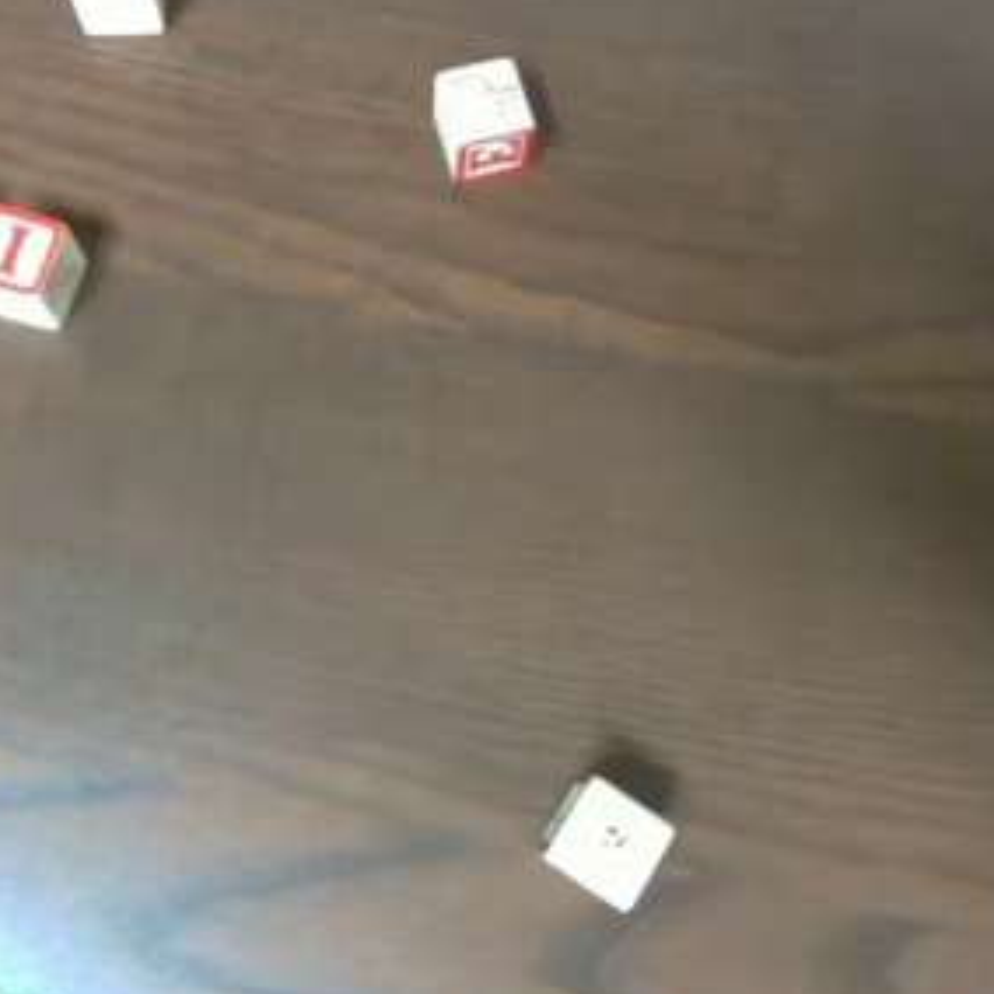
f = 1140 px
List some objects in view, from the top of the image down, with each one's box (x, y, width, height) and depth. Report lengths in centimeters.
1. white letter cube: [434, 60, 105, 122], 41.2 cm
2. white letter cube: [542, 777, 134, 137], 35.3 cm

